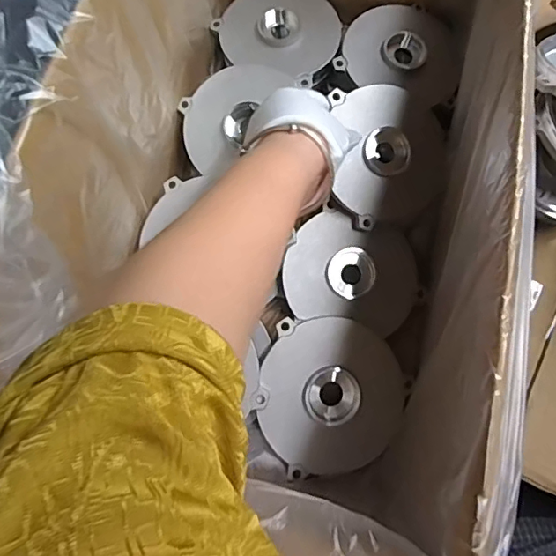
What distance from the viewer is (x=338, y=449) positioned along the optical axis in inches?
15.60

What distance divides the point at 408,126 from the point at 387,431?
0.807 feet

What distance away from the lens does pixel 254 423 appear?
39.8cm

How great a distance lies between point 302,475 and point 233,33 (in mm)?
382

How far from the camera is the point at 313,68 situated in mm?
442

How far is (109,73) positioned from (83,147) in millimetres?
51

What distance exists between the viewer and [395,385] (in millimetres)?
400

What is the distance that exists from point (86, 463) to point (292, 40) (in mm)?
403

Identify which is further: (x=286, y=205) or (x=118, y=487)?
(x=286, y=205)

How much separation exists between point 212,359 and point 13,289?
144 millimetres

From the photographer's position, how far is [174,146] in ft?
1.458

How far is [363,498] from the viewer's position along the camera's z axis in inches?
13.46

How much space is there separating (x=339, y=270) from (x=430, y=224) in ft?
0.307

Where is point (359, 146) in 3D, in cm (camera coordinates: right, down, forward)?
(6.7, -10.8, 39.8)

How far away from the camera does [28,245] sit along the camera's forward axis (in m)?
0.286

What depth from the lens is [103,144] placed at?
34.0 centimetres

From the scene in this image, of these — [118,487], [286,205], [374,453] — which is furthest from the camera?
[374,453]

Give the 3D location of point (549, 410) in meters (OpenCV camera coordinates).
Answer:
(0.222, 0.106, 0.413)

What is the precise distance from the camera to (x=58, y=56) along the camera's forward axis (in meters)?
0.278

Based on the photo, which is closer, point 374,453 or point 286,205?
point 286,205

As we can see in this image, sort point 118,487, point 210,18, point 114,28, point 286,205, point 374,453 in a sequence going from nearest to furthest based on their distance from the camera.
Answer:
point 118,487, point 286,205, point 114,28, point 374,453, point 210,18

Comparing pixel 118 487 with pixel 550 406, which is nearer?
pixel 118 487

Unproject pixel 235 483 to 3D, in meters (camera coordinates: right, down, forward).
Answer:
(-0.015, 0.075, 0.206)
